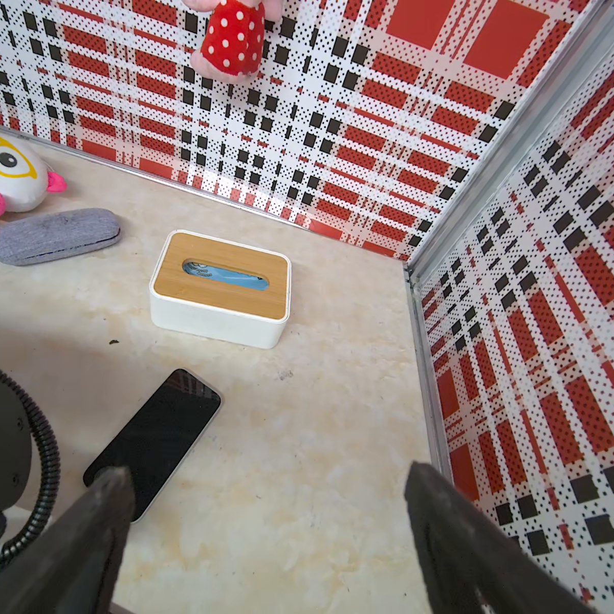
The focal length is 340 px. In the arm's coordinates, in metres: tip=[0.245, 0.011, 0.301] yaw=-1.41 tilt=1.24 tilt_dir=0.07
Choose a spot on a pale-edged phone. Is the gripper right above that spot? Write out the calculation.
Pale-edged phone: at (157, 441)
Spot straight below the gripper: (184, 603)
Offset right in the image ≈ -0.050 m
Offset up in the image ≈ 0.124 m
Image right, in the arm's axes = (cos(yaw), sin(yaw)) = (cos(-1.41), sin(-1.41)) = (0.160, -0.987)
Image up, in the arm's axes = (-sin(yaw), cos(yaw)) = (0.987, 0.160)
Move = offset right × image right + offset up × image up = -0.050 × (0.160, -0.987) + 0.124 × (0.987, 0.160) = (0.114, 0.069) m
Target = tip + move = (0.245, 0.011) + (0.114, 0.069) = (0.359, 0.080) m
Length of the move = √(0.114² + 0.069²) = 0.133 m
Lined up (within 0.02 m)? 0.133 ≥ 0.02, so no
